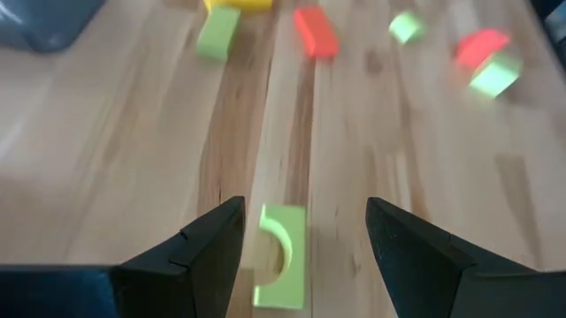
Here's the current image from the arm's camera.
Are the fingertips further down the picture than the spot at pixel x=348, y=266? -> no
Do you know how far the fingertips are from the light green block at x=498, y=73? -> 30.2 cm
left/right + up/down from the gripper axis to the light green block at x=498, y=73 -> right by 21.1 cm, then up by 4.1 cm
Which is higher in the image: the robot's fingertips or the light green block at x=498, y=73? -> the light green block at x=498, y=73
